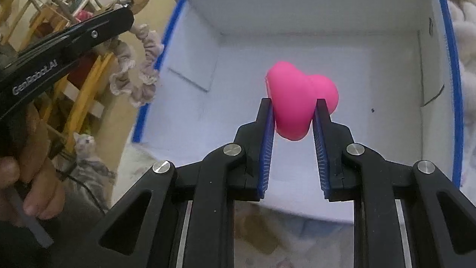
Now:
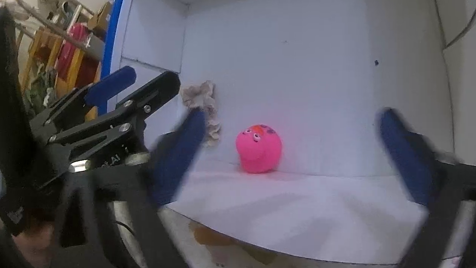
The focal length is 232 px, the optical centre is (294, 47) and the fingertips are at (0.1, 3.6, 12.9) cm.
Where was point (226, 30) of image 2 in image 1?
[257, 66]
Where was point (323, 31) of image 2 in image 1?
[336, 82]
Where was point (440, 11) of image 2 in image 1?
[423, 81]
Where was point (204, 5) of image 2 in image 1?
[238, 41]
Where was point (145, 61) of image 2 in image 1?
[185, 76]
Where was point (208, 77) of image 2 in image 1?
[236, 100]
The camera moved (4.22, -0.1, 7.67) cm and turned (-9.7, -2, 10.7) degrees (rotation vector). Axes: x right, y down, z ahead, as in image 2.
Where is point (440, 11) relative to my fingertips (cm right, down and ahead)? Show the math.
In image 1: (423, 81)
Lens distortion: too large to triangulate
Depth ≈ 17.6 cm
Right of the camera ≈ 13.0 cm
Down from the camera ≈ -3.2 cm
From the fingertips = (right, down, depth) − fingertips = (13.0, -3.2, 17.6) − (0.1, 3.6, 12.9) = (12.9, -6.8, 4.7) cm
Would the fingertips close on that exact spot? no
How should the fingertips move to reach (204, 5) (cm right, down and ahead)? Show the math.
In image 1: (238, 41)
Lens distortion: too large to triangulate
Depth ≈ 31.1 cm
Right of the camera ≈ -12.9 cm
Down from the camera ≈ -6.0 cm
From the fingertips = (right, down, depth) − fingertips = (-12.9, -6.0, 31.1) − (0.1, 3.6, 12.9) = (-13.0, -9.6, 18.2) cm
Would the fingertips close on that exact spot? no
